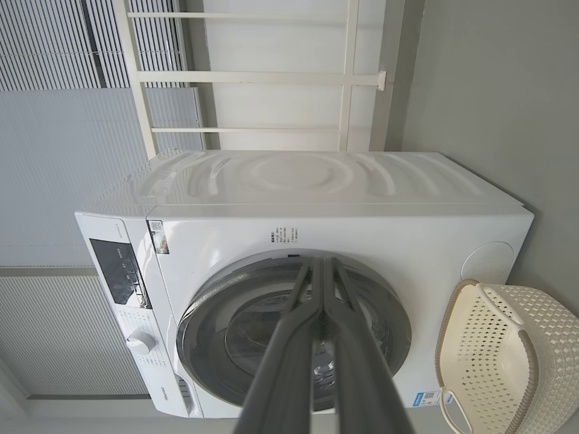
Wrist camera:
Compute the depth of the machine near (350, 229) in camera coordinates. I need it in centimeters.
It's 47.2 cm away.
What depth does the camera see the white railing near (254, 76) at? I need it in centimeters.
That's 102.6 cm.
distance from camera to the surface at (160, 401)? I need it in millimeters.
It's roughly 701 mm from the lens.
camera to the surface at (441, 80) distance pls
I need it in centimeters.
Roughly 80.3 cm from the viewpoint.
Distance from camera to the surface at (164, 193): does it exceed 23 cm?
Yes
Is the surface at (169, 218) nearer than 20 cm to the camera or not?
No
